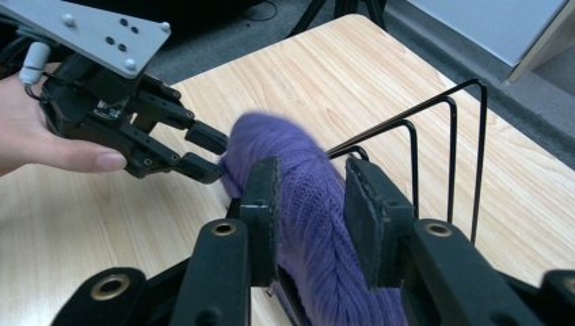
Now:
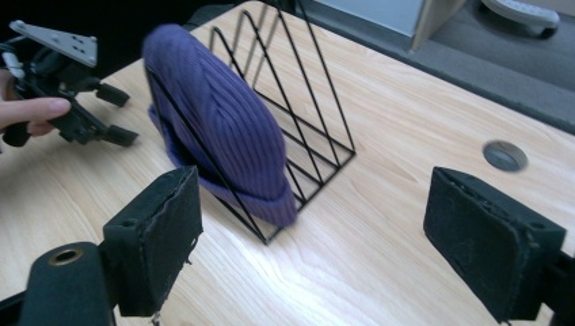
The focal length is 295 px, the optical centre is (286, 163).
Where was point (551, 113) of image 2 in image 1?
out of view
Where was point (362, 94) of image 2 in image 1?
[484, 187]
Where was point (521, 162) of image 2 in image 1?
out of view
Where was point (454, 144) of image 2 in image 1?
out of view
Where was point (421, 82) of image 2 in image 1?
[570, 188]
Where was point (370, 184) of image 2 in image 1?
out of view
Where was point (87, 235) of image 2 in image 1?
hidden
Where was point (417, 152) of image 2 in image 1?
hidden
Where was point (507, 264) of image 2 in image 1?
on the gripper
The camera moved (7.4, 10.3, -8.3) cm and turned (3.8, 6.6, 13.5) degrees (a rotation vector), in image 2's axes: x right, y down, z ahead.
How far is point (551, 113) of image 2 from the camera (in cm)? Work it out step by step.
Match in image 1: out of view, so can't triangulate
Depth ≈ 114.3 cm
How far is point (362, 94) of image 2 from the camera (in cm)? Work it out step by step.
Match in image 1: (484, 187)
Lens distortion: small
Corrected for the turn = (484, 187) rotated by (-3.8, -6.6, -13.5) degrees = (441, 164)
Shift in x = 441 − 362 = 79 px
Pixels from centre = 441 − 286 = 155 px
Depth = (focal length × move right − pixels from centre × move ahead) ÷ shift = (295 × 7.4 − 155 × (-8.3)) ÷ 79 = (2183 − (-1286.5)) ÷ 79 = 3469.5 ÷ 79 = 43.9 cm
